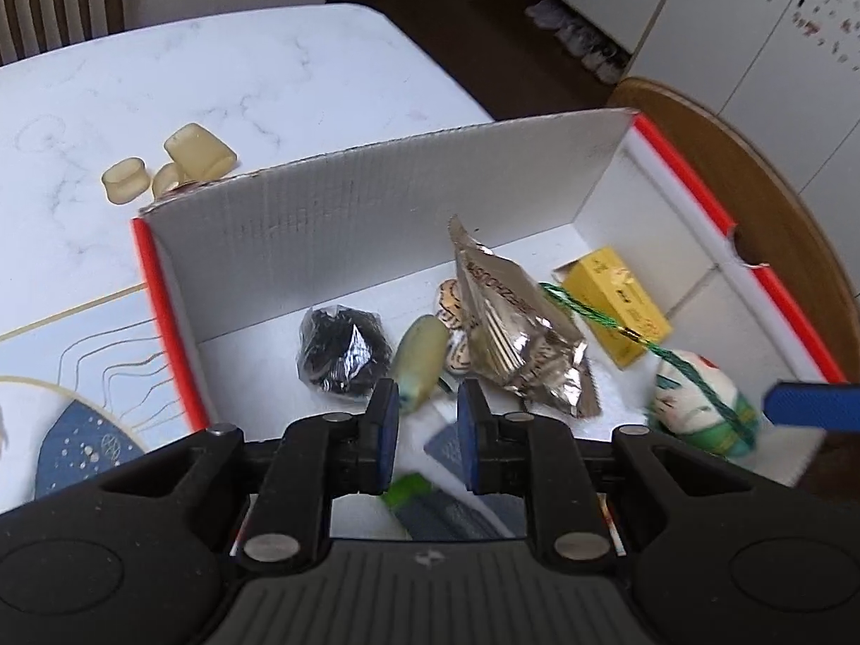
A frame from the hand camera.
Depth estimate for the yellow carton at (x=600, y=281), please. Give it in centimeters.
around 31.1 cm
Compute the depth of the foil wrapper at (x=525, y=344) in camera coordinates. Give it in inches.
around 9.0 in
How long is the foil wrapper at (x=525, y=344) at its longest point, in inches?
around 3.8 in
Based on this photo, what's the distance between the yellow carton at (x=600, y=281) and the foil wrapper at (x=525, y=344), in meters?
around 0.106 m
